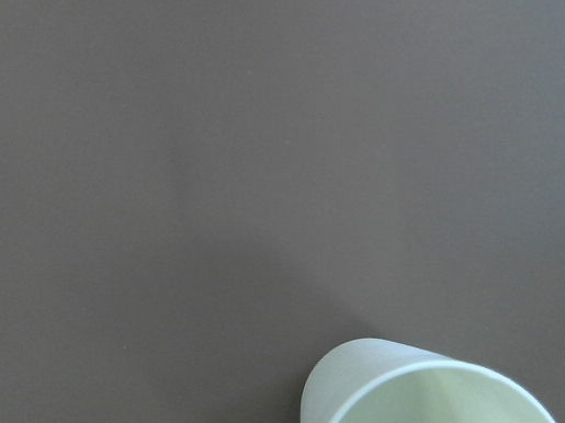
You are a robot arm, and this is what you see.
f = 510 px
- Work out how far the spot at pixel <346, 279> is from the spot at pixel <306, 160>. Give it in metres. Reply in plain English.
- My estimate is 0.056 m.
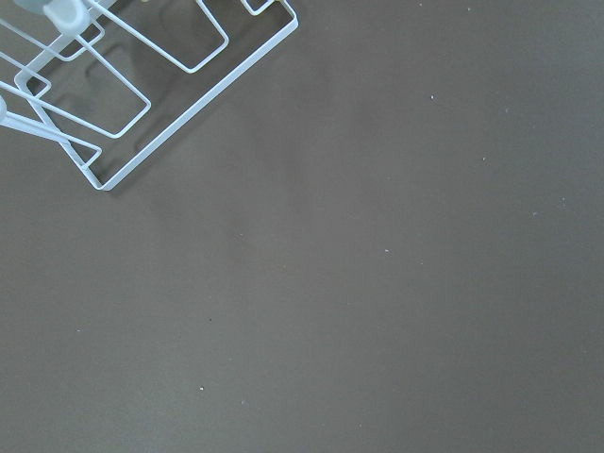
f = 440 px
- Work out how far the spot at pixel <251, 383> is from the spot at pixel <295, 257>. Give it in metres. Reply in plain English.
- My estimate is 0.117 m.
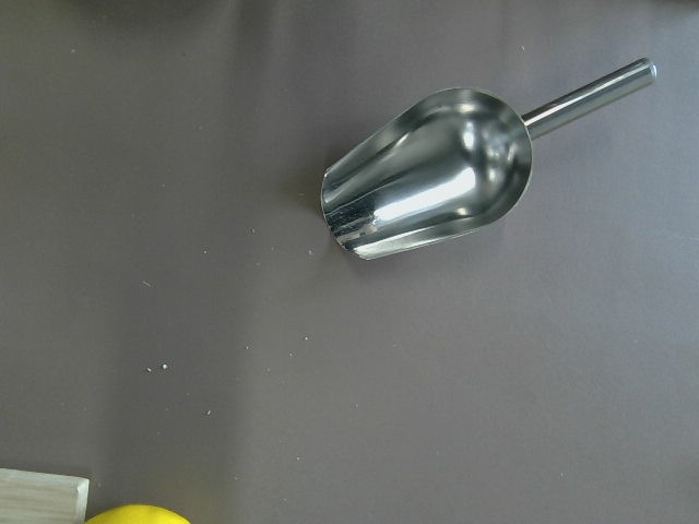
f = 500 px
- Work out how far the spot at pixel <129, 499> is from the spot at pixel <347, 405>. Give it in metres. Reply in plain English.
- My estimate is 0.168 m.
